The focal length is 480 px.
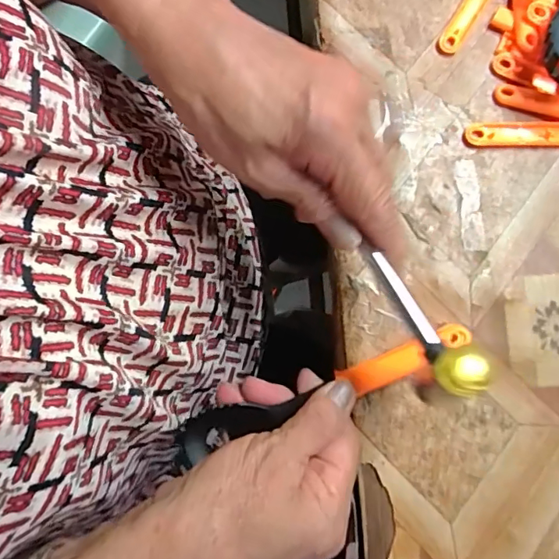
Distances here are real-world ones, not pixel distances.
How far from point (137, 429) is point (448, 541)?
17.7 cm

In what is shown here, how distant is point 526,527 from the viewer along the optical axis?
0.882ft

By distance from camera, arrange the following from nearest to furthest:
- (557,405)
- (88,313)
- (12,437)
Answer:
1. (12,437)
2. (88,313)
3. (557,405)

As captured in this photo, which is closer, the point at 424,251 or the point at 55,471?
the point at 55,471

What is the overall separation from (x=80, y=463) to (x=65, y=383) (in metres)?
0.048

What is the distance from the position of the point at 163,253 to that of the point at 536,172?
0.229 meters

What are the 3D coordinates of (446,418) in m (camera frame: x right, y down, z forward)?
(0.093, 0.076, 0.277)

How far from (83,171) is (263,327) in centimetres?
20.6

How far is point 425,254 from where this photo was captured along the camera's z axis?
28.5cm

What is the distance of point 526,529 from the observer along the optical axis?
0.269 metres

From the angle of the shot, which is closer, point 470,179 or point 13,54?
point 13,54

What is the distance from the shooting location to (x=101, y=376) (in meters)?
0.220

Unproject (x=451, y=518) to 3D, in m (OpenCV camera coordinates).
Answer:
(0.093, 0.127, 0.274)

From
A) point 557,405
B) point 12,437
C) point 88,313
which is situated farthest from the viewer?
point 557,405

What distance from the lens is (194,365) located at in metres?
0.301

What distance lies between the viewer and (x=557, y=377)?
0.277 meters

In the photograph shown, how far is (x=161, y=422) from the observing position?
285mm

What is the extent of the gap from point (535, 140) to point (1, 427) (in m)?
0.311

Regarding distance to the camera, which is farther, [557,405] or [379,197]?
[557,405]

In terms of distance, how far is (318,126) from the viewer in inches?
7.62

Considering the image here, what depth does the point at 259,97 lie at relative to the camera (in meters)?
0.192

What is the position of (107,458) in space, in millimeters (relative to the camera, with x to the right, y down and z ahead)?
(-88, 90, 264)

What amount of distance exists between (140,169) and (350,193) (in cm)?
12.6
